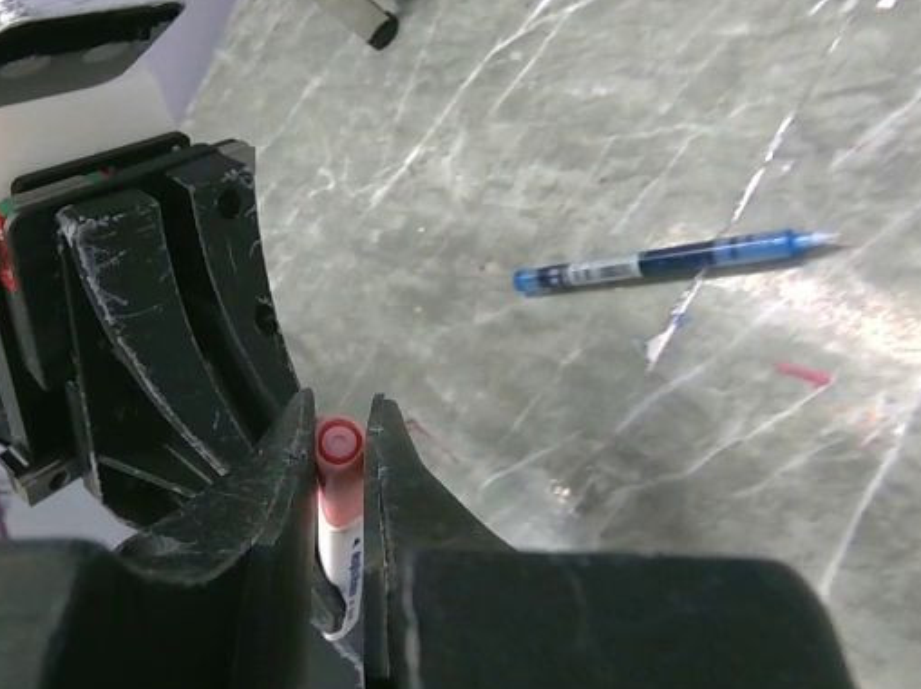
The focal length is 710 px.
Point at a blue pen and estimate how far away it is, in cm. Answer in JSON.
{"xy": [766, 245], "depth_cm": 23.8}
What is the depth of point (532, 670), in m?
0.03
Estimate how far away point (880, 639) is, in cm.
19.6
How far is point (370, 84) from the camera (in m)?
0.44
